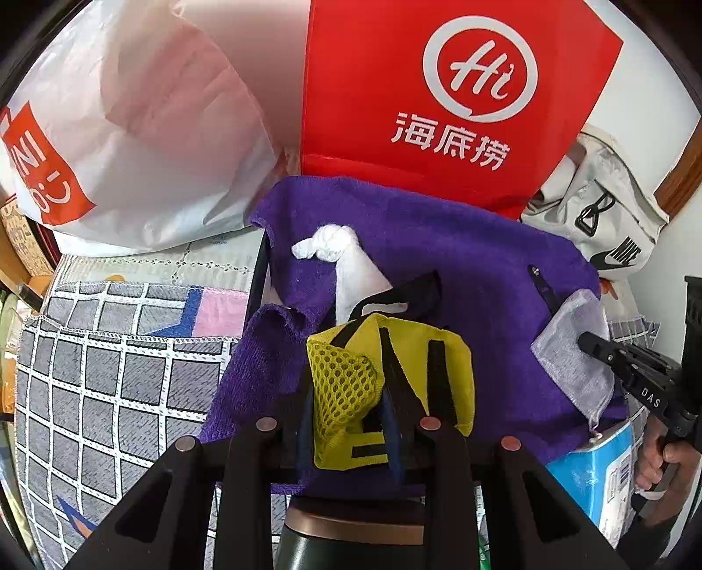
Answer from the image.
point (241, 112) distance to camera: 0.14 meters
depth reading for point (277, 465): 0.06 meters
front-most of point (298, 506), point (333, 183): point (298, 506)
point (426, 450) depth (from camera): 0.07 meters
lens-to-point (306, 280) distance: 0.18 meters
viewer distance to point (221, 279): 0.18 meters
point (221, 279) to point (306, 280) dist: 0.06 meters
